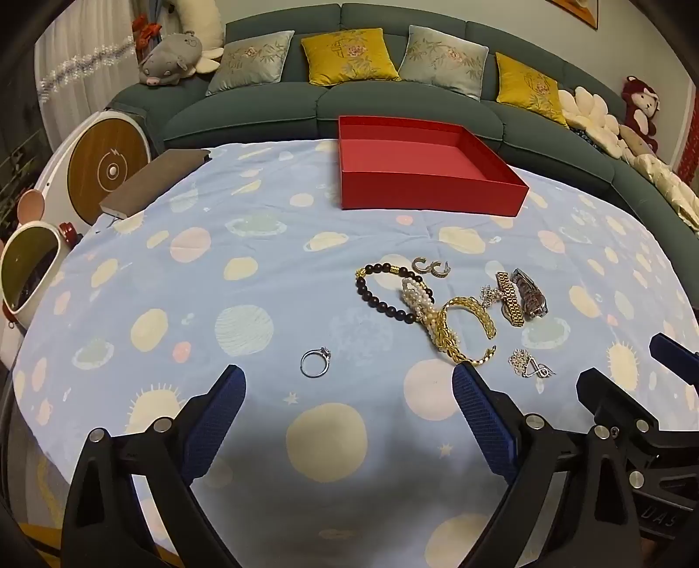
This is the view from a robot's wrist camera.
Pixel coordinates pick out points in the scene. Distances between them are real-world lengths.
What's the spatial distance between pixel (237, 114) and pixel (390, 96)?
0.583 m
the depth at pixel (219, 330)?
0.201 m
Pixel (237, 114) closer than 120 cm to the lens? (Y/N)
Y
